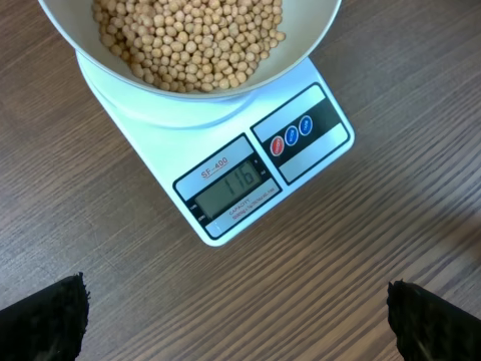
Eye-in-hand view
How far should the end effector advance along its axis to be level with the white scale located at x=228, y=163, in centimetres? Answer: 15.8 centimetres along the approach axis.
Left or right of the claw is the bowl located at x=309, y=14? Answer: Confirmed: right.
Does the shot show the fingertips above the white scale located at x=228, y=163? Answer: No.
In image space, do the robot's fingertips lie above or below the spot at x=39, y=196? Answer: The robot's fingertips appear below the spot at x=39, y=196 in the 2D image.
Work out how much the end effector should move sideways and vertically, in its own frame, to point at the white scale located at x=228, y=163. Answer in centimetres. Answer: Move 1.2 centimetres to the left and 2.5 centimetres down.
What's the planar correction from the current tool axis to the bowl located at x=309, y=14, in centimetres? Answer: To line the gripper up with the bowl located at x=309, y=14 in its own frame, it should move 4.1 centimetres to the right and 7.7 centimetres up.
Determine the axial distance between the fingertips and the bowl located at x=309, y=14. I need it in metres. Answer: 0.165 metres from the fingertips.
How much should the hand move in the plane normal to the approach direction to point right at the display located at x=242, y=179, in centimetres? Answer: The alignment correction needed for the display located at x=242, y=179 in the gripper frame is 0.3 centimetres to the left and 3.8 centimetres down.
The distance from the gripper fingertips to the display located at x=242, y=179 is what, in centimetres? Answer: I estimate 16.1 centimetres.
